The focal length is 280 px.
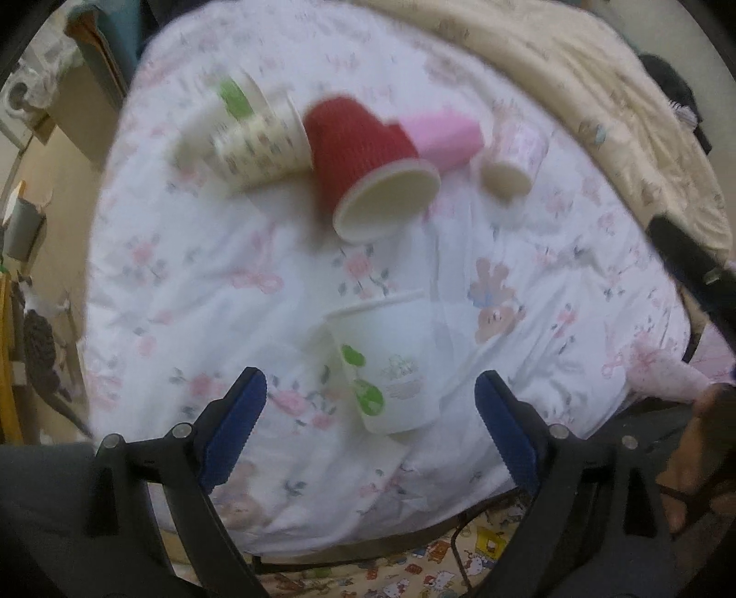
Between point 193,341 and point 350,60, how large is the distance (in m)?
0.387

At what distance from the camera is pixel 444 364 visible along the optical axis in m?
0.215

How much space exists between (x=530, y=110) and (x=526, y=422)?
43.3 centimetres

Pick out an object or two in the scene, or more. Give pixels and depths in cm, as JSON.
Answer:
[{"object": "bed", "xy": [207, 322], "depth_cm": 19.1}]

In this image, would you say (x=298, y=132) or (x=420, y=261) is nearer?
(x=298, y=132)

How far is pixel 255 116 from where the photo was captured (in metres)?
0.181

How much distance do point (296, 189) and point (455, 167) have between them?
0.532 ft

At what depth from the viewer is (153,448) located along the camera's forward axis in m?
0.056

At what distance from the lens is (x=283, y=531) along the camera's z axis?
15.5 cm

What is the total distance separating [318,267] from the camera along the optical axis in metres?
0.221

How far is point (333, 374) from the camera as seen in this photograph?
0.659 ft

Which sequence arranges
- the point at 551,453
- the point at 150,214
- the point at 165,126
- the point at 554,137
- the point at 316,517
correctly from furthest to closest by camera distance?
1. the point at 554,137
2. the point at 165,126
3. the point at 150,214
4. the point at 316,517
5. the point at 551,453

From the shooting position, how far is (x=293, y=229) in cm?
22.4

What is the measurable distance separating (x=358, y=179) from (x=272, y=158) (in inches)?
3.11

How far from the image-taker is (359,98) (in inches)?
10.82

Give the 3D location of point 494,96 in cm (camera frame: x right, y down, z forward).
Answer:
(17.6, -28.0, 29.9)

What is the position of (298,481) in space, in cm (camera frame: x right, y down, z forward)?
(-5.2, 13.6, 17.0)

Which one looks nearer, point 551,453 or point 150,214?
point 551,453
